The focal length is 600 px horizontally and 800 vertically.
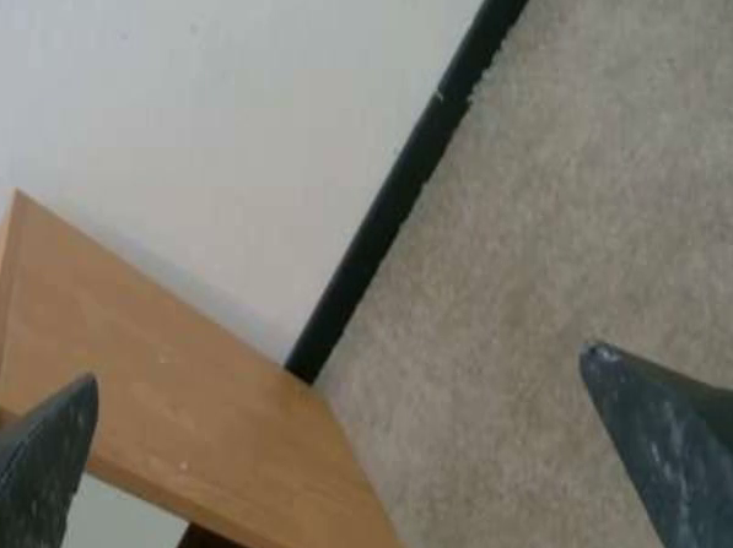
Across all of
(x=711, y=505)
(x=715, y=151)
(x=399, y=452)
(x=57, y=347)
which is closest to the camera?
(x=711, y=505)

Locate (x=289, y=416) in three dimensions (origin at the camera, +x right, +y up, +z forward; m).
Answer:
(-0.091, -0.125, 0.691)

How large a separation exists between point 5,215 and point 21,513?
0.591 m

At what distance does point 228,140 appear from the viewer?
28.44 inches

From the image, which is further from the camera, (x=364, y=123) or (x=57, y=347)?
(x=364, y=123)

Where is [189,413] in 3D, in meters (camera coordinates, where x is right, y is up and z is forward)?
(-0.157, -0.093, 0.517)

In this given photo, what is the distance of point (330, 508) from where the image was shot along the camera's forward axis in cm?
59.1

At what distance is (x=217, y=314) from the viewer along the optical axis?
0.779 metres

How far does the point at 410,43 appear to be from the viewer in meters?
0.800

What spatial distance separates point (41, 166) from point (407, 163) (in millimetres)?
469

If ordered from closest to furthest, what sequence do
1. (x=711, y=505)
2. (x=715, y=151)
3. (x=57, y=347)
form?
(x=711, y=505) < (x=57, y=347) < (x=715, y=151)

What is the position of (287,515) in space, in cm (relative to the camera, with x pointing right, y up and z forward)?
(-6.9, -15.8, 51.2)

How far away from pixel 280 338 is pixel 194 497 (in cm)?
41.5

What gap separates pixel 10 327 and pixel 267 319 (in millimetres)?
428

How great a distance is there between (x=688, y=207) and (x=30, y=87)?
65.7cm

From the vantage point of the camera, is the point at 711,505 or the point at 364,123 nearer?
the point at 711,505

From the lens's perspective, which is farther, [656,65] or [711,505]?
[656,65]

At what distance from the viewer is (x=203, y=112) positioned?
2.292 feet

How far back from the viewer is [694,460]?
97 mm

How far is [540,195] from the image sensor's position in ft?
2.370

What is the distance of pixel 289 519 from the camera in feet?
1.668

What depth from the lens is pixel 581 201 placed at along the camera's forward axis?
26.77 inches

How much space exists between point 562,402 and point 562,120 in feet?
0.880
